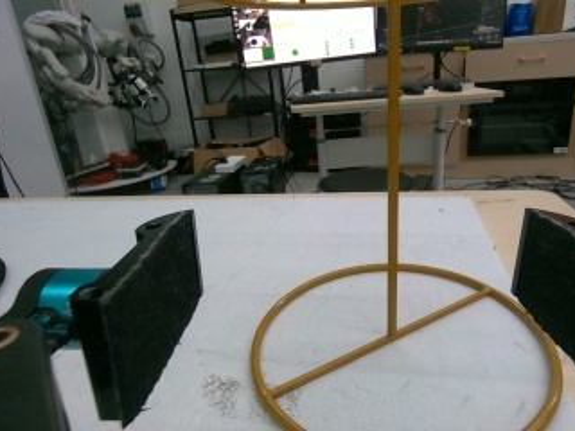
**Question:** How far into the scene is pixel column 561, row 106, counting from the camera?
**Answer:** Approx. 228 cm.

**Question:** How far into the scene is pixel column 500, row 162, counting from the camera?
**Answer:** Approx. 243 cm.

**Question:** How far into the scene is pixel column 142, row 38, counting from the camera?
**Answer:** Approx. 299 cm.

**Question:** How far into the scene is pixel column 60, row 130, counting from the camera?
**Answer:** Approx. 259 cm.

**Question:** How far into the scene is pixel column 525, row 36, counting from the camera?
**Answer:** Approx. 210 cm.

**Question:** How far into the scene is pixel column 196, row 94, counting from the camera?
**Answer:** Approx. 340 cm.

